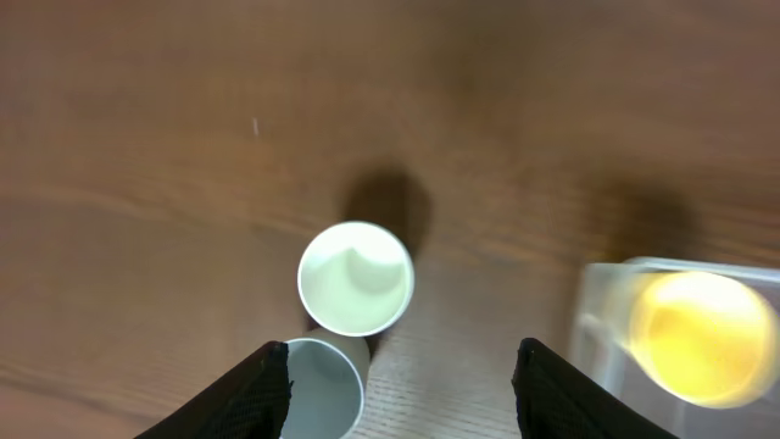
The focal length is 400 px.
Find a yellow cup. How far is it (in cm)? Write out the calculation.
Location: (702, 321)
Edge pixels: (703, 272), (703, 405)
Size in the image = 405 - 272 = 133 px
Real size: about 7.8 cm
Depth = focal length * real size / size in the image = 400 * 7.8 / 133 = 23.5 cm
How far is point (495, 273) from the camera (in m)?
0.32
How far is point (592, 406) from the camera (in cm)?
6.2
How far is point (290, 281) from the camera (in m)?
0.34
